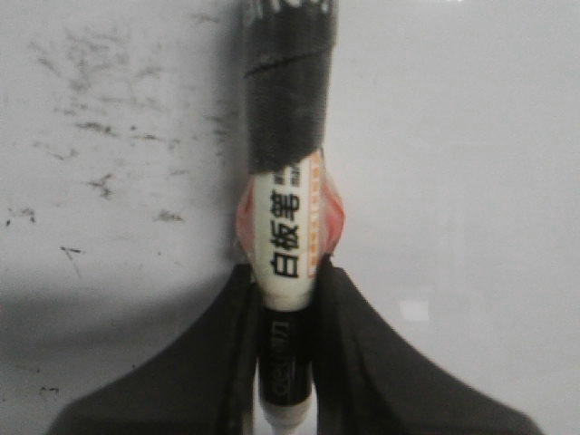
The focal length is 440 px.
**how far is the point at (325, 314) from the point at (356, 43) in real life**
Approximately 6.7 cm.

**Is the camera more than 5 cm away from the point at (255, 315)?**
Yes.

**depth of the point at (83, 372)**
Approximately 14.7 cm.

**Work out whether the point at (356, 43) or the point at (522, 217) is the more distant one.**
The point at (522, 217).

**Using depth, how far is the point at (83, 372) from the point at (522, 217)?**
Approximately 14.7 cm.

